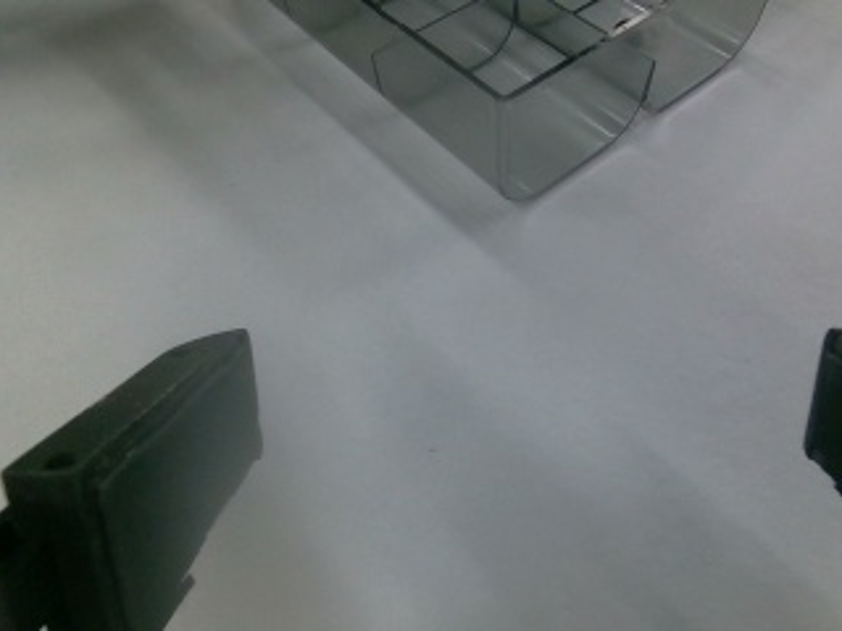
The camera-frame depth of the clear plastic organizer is 0.137 metres.
